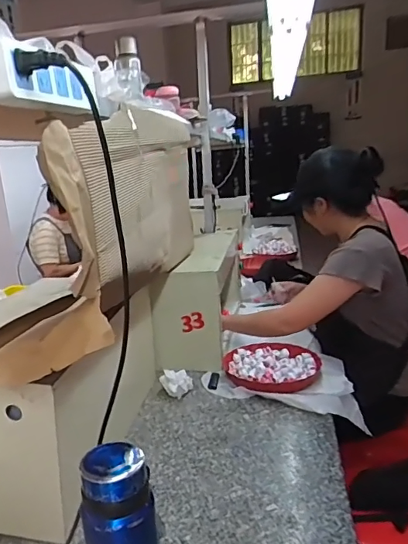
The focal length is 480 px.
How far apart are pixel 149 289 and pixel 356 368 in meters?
0.693

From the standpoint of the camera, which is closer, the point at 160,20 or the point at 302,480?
the point at 302,480

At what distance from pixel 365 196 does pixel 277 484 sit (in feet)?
2.697

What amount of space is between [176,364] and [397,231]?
1384mm

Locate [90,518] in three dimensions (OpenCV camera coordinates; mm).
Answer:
(-118, 258, 476)

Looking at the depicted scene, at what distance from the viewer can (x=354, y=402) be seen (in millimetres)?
1149

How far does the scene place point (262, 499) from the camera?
795 millimetres

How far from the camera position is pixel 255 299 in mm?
1880

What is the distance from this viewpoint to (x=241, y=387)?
1.141 m

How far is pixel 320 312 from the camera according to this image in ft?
4.260

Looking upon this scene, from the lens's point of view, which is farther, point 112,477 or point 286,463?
point 286,463

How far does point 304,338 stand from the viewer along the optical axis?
1.441 meters

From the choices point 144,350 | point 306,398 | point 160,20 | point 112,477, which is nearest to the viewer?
point 112,477

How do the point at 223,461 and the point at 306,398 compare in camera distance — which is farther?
the point at 306,398

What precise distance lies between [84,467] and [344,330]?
3.371ft

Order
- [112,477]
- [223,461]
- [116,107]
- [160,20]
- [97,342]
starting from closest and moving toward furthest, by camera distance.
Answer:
1. [112,477]
2. [97,342]
3. [116,107]
4. [223,461]
5. [160,20]

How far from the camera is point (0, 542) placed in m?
0.730

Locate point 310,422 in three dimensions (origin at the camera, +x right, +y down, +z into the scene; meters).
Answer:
(0.224, 0.321, 1.013)

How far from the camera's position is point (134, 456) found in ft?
1.625

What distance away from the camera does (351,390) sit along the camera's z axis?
1162 mm

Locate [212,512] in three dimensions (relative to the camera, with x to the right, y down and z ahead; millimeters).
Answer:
(14, 400, 772)

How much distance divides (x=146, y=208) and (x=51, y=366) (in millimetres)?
387

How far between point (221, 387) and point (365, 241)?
1.750 ft
